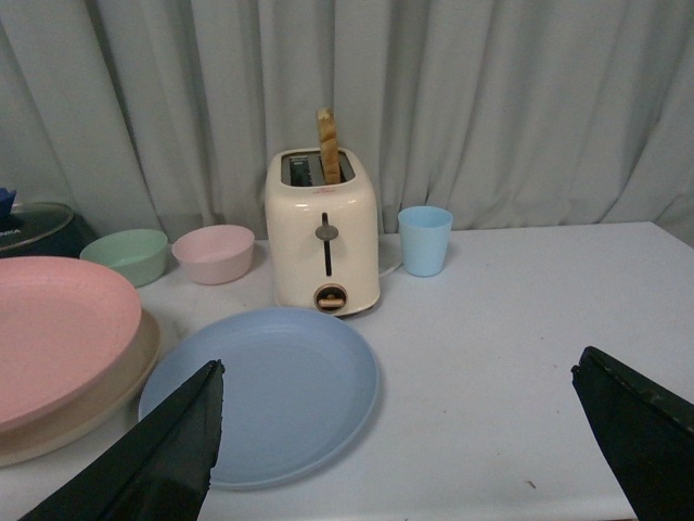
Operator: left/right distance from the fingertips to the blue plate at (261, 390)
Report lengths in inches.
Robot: 3.7 inches to the left
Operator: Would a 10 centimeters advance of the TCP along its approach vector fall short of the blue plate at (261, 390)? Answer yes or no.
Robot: Yes
